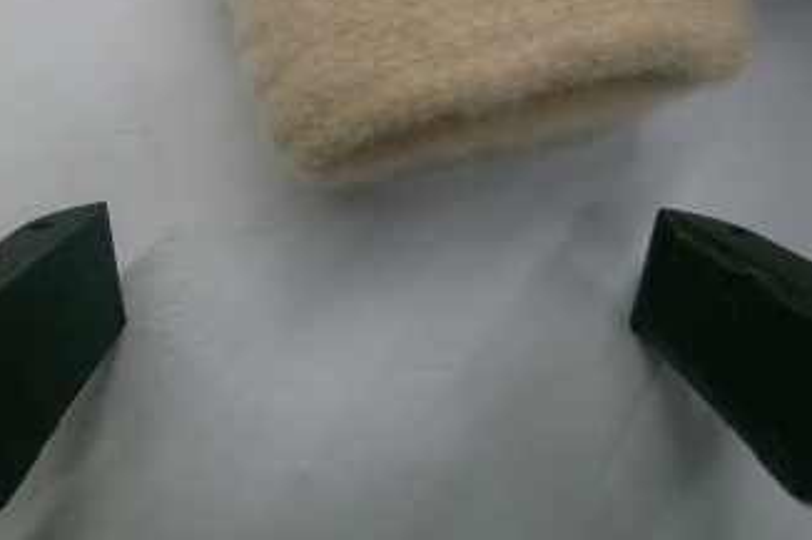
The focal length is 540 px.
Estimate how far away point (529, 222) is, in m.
0.106
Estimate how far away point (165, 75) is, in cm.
11.9
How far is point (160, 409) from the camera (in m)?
0.090
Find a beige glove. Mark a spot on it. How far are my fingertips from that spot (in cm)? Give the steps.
Where the fingertips would meet: pixel (392, 251), depth ≈ 11.2 cm
Beige glove: pixel (442, 51), depth ≈ 7.5 cm
Forward = object depth - fingertip depth = 7.5 - 11.2 = -3.7 cm
Right of the fingertips ≈ 0.4 cm
Down from the fingertips ≈ -2.8 cm
Straight-line distance = √(forward² + right² + down²) = √((-3.7)² + 0.4² + (-2.8)²) = 4.7 cm
